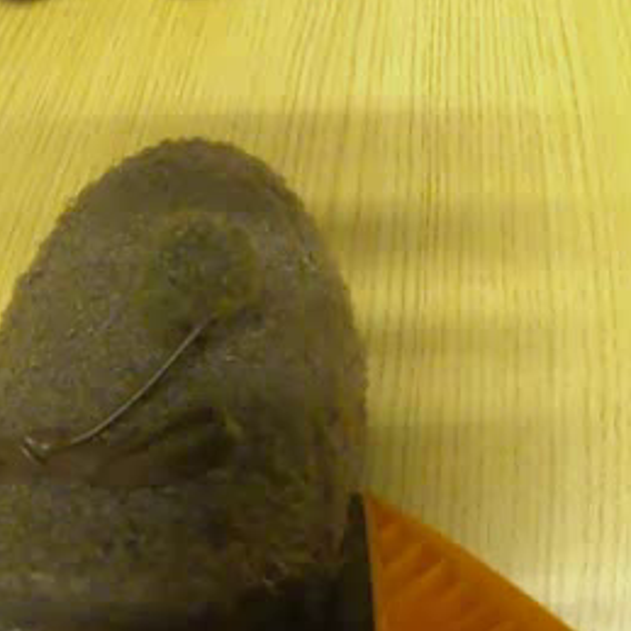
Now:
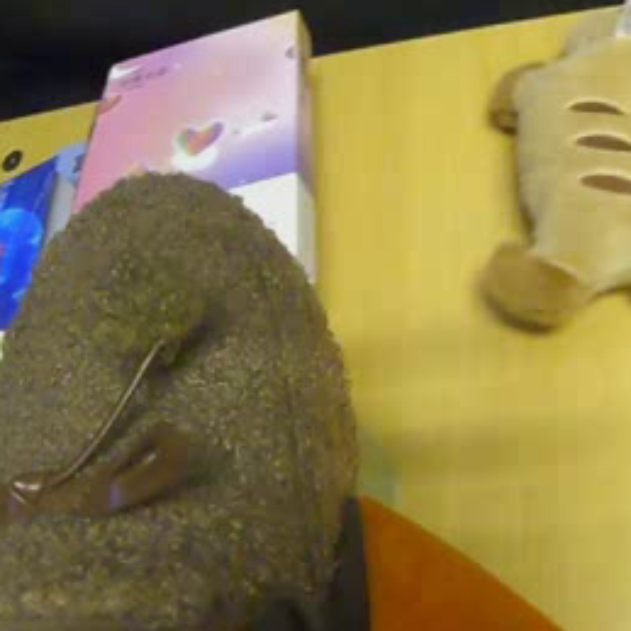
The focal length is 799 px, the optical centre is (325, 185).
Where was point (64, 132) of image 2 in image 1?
out of view
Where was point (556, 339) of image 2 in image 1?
[35, 11]
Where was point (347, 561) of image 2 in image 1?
on the gripper
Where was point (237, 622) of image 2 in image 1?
on the gripper
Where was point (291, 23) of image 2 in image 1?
out of view
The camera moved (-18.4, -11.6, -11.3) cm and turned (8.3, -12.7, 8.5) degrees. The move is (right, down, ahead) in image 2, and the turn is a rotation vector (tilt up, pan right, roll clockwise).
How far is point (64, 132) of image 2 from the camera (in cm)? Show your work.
In image 1: out of view, so can't triangulate
Depth by eye ≈ 77.2 cm
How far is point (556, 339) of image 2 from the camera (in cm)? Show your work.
In image 1: (35, 11)
Lens distortion: too large to triangulate
Depth by eye ≈ 43.2 cm
